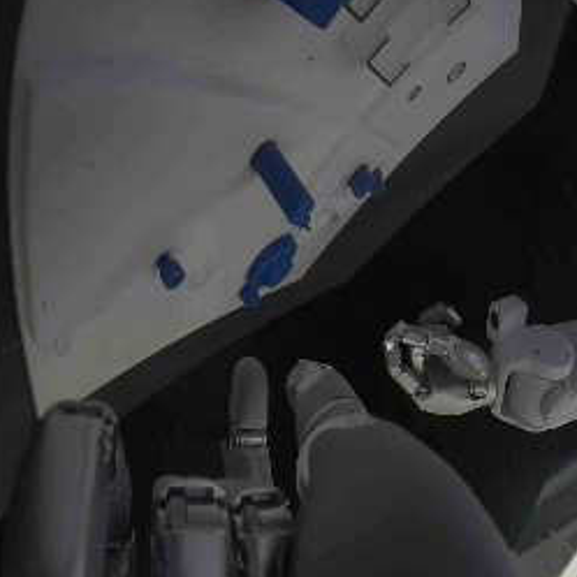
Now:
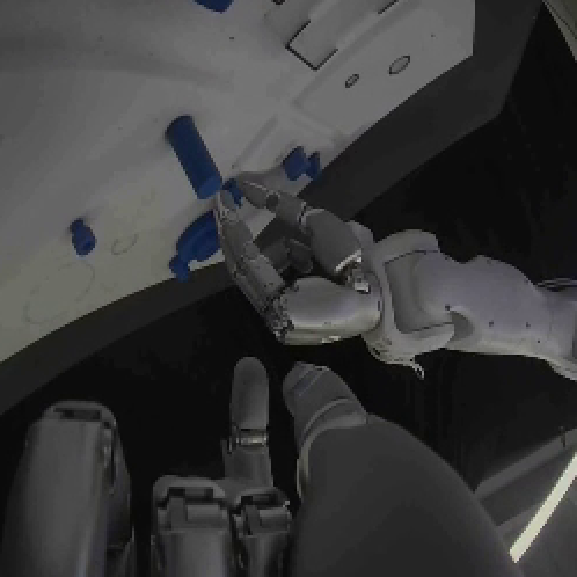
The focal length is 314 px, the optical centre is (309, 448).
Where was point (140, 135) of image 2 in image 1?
[226, 163]
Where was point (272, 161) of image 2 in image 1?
[338, 180]
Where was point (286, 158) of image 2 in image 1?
[351, 177]
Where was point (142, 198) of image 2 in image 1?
[223, 228]
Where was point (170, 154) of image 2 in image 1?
[255, 181]
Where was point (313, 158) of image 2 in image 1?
[377, 174]
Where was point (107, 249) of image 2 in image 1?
[186, 282]
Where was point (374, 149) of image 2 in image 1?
[427, 157]
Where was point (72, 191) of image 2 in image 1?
[160, 223]
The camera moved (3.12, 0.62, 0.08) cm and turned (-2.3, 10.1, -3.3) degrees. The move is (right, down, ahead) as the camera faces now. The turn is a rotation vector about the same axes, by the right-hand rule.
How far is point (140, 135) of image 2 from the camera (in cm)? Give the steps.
Match in image 1: (226, 163)
Lens distortion: too large to triangulate
Depth ≈ 11.9 cm
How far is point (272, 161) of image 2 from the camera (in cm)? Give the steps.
Match in image 1: (338, 180)
Lens distortion: too large to triangulate
Depth ≈ 24.9 cm
